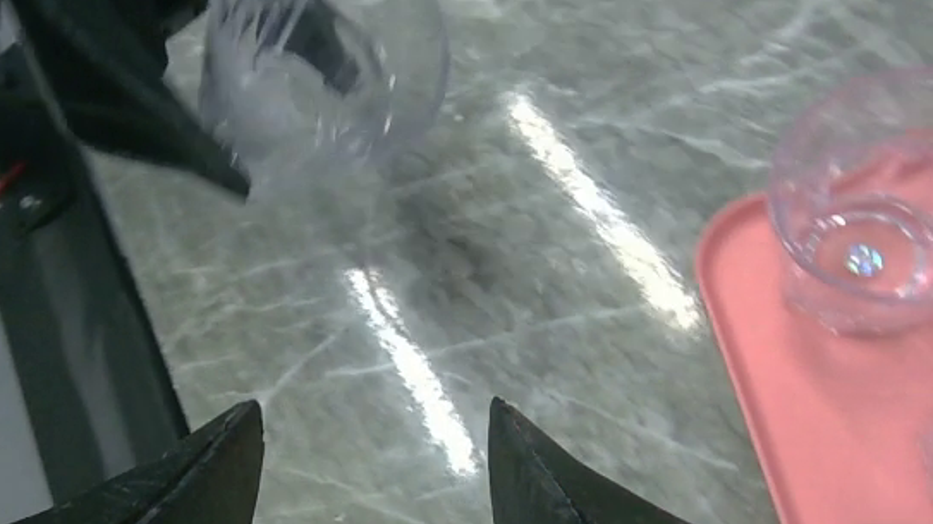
Q: How far do I shift left or right to line up with the pink tray @ (x=839, y=408)?
A: Approximately 197 mm right.
Q: Is the gripper going to be short of the pink tray @ (x=839, y=408) even after moving 160 mm in the direction it points?
A: No
